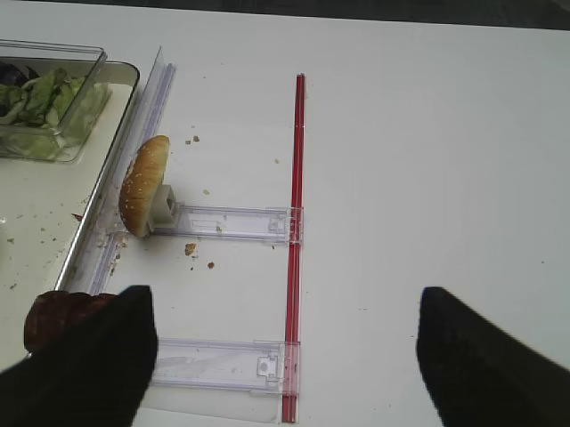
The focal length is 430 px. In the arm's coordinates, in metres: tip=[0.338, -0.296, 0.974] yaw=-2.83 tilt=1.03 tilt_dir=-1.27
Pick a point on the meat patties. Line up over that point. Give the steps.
Meat patties: at (53, 315)
Spot straight below the gripper: below the image
Error right in the image: about -0.147 m
Error up in the image: about 0.068 m
Image right, in the arm's axes = (cos(yaw), sin(yaw)) = (cos(-2.83), sin(-2.83)) = (-0.952, -0.307)
Image up, in the arm's axes = (-sin(yaw), cos(yaw)) = (0.307, -0.952)
Move = error right * image right + error up * image up = -0.147 * (-0.952, -0.307) + 0.068 * (0.307, -0.952) = (0.161, -0.020) m
Target = tip + move = (0.338, -0.296) + (0.161, -0.020) = (0.499, -0.316) m
Distance to move = sqrt(0.161^2 + (-0.020)^2) = 0.162 m
Already lined up (within 0.02 m)? 0.162 >= 0.02, so no
